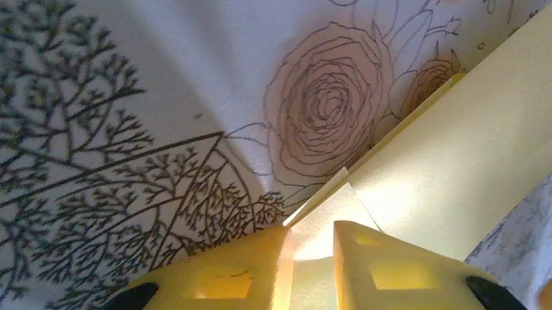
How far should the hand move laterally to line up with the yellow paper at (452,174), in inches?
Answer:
Around 1.9 in right.
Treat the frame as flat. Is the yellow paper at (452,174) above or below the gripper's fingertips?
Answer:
In the frame, the yellow paper at (452,174) is above the gripper's fingertips.
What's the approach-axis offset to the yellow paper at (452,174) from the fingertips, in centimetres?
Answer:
Close to 3.1 cm.
